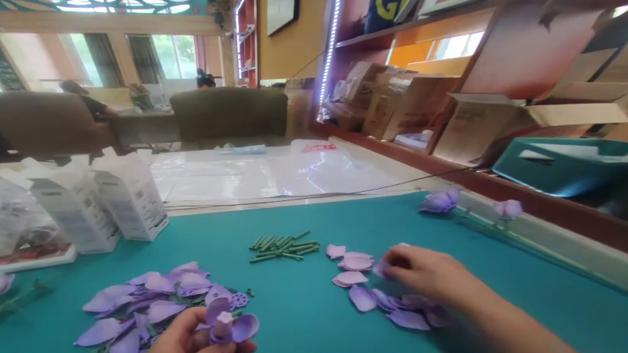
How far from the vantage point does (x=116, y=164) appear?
0.377 m

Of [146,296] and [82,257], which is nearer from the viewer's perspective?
[146,296]

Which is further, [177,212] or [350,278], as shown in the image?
[177,212]

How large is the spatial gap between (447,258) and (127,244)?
0.530 m

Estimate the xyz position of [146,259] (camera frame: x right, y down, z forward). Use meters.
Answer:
(-0.300, 0.195, 0.357)

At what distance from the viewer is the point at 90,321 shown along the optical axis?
8.70 inches

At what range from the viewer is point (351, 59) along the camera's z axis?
54.42 inches

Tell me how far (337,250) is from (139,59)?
8076mm

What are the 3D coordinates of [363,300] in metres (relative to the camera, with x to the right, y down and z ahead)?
(0.070, 0.231, 0.328)

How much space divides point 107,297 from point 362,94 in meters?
1.262

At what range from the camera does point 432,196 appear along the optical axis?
631 millimetres

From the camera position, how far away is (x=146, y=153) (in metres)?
0.412

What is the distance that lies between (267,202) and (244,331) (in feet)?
1.635

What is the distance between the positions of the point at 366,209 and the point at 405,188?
231 mm

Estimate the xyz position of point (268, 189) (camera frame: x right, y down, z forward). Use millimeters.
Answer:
(-142, 52, 745)

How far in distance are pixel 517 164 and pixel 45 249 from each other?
1007mm

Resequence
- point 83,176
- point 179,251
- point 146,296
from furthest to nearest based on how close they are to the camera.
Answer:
point 179,251
point 83,176
point 146,296

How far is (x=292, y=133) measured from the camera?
191.4 centimetres

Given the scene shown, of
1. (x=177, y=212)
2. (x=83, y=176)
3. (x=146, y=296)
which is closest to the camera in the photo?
(x=146, y=296)

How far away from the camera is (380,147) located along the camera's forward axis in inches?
41.65

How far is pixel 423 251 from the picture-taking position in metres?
0.325

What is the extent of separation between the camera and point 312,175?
86.2 cm
